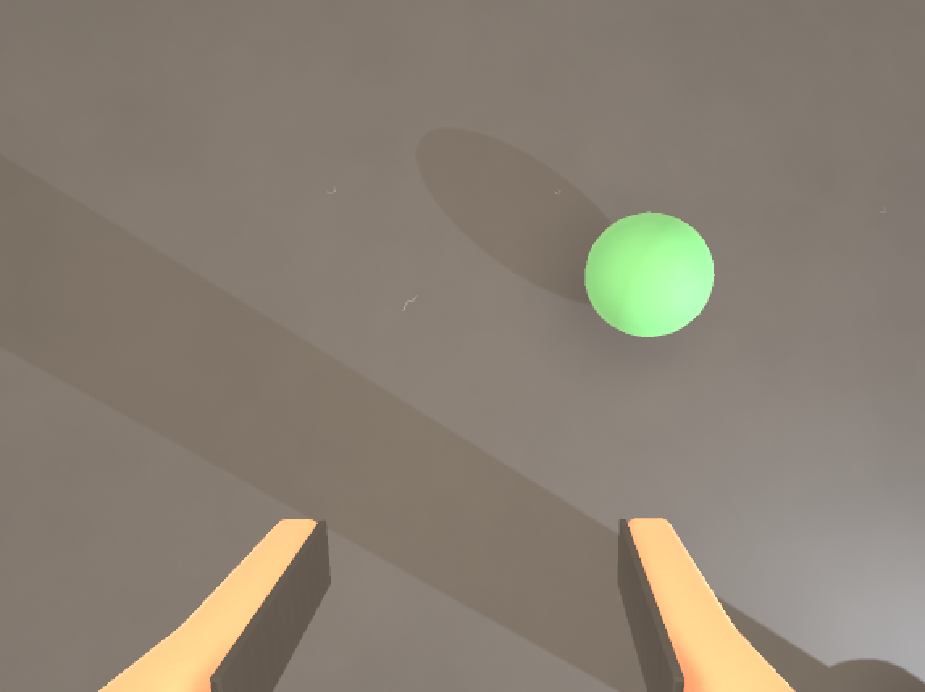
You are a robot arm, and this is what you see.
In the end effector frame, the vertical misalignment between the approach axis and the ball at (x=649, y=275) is 4.6 centimeters up.
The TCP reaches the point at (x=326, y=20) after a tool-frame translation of 9.1 centimeters to the left, 17.2 centimeters up and 17.6 centimeters forward.
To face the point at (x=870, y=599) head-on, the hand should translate 18.7 centimeters to the right and 12.0 centimeters down.
